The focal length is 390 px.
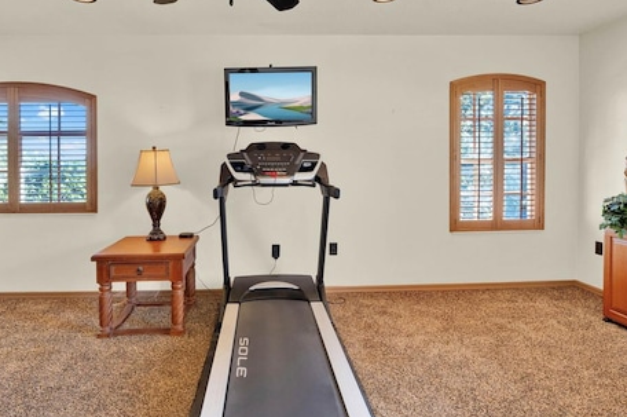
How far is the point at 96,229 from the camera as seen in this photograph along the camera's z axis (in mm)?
3500

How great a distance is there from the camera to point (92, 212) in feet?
11.4

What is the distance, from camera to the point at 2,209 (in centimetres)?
337

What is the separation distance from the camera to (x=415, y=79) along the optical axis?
12.5 ft

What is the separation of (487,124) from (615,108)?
1.00 m

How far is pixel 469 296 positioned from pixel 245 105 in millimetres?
2760

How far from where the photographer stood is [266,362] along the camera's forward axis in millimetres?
2112

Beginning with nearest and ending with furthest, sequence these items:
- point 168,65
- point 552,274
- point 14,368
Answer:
point 14,368
point 168,65
point 552,274

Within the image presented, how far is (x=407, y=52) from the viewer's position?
148 inches

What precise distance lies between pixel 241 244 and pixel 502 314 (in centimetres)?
231

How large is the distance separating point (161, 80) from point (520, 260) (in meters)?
3.94

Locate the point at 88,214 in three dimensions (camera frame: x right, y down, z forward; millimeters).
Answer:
(-2147, 51, 3476)

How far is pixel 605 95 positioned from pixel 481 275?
1994 millimetres

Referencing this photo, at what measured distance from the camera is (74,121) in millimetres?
3405

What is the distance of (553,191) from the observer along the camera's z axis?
414 cm

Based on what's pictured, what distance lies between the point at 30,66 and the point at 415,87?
3685 mm

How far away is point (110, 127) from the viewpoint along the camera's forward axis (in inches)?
135

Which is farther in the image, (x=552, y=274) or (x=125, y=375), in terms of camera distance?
(x=552, y=274)

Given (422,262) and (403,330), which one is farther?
(422,262)

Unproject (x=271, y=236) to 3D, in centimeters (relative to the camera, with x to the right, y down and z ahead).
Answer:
(-42, 25, 374)

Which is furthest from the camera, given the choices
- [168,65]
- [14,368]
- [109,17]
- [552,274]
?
[552,274]

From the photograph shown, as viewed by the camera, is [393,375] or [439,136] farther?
[439,136]

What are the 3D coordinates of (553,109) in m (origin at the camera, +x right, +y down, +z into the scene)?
(2.34, -1.00, 4.06)
